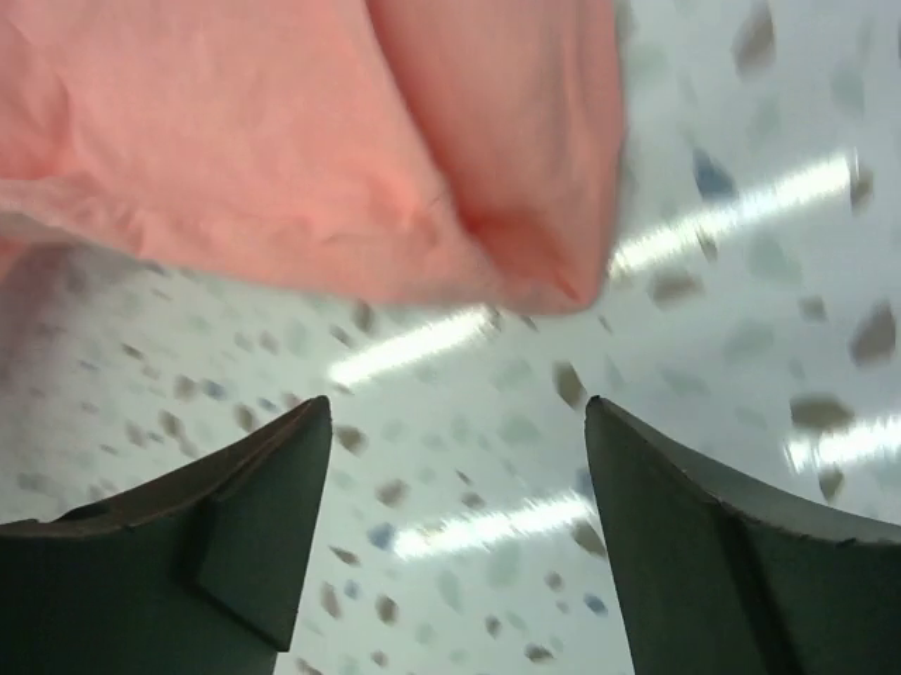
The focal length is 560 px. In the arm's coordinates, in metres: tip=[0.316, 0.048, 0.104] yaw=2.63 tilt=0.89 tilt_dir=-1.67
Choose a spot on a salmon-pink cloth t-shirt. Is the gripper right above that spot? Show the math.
Salmon-pink cloth t-shirt: at (399, 151)
Going straight down, the gripper lands at: (568, 367)
Error right in the image ≈ -0.073 m
Error up in the image ≈ 0.098 m
Image right, in the arm's axes = (cos(yaw), sin(yaw)) = (cos(2.63), sin(2.63)) = (-0.872, 0.490)
Image up, in the arm's axes = (-sin(yaw), cos(yaw)) = (-0.490, -0.872)
Move = error right × image right + error up × image up = -0.073 × (-0.872, 0.490) + 0.098 × (-0.490, -0.872) = (0.016, -0.121) m
Goal = tip + move = (0.316, 0.048) + (0.016, -0.121) = (0.332, -0.073) m
Distance to move = √(0.016² + (-0.121)²) = 0.122 m
Lined up (within 0.02 m)? 0.122 ≥ 0.02, so no
